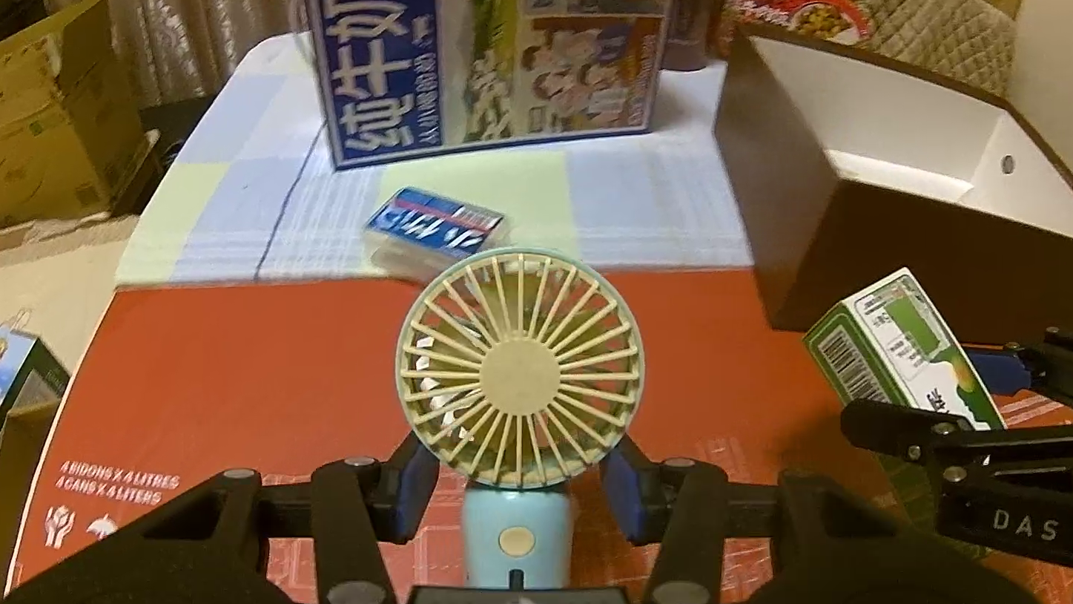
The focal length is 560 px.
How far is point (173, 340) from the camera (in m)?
0.310
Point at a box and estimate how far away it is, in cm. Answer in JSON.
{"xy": [480, 10], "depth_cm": 35.3}
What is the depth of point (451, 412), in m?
0.127
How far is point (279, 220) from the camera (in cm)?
38.5
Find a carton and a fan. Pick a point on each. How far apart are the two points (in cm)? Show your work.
Carton: at (84, 141), depth ≈ 78.0 cm
Fan: at (520, 352), depth ≈ 12.8 cm
Gap across the image ≈ 89.3 cm
Depth gap = 78.0 − 12.8 = 65.2 cm
Straight-line distance = √(gap across the image² + depth gap²) = √(89.3² + 65.2²) = 110.6 cm
